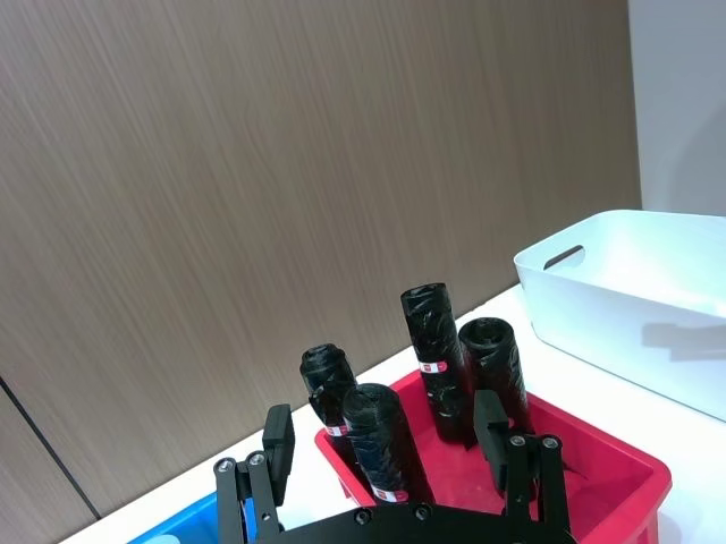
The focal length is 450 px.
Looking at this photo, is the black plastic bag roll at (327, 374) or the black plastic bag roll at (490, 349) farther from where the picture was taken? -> The black plastic bag roll at (327, 374).
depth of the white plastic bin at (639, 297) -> 41.0cm.
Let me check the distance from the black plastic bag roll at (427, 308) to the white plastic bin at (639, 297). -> 19.6cm.
